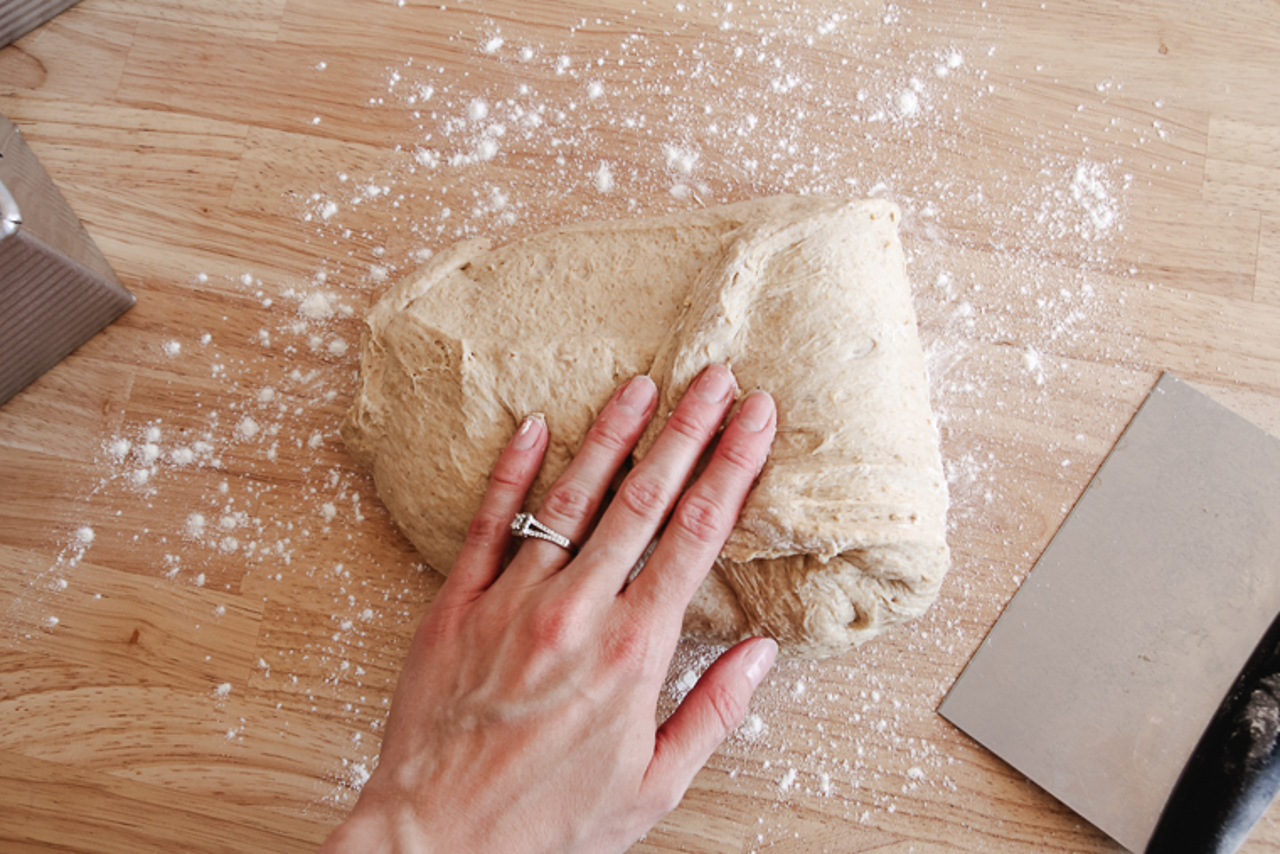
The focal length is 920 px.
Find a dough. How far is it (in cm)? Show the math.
Pixel: (676, 324)
Opposite edges: (368, 324), (938, 455)
Span in pixels = √((938 − 368)² + (455 − 324)²) = 585 px
True span ≈ 19.8 cm
Depth = focal length × true span ÷ span in pixels = 920 × 19.8 ÷ 585 = 31.1 cm
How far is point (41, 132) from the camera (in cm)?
39.2
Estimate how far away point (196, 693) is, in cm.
36.0
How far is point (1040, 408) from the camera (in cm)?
37.3
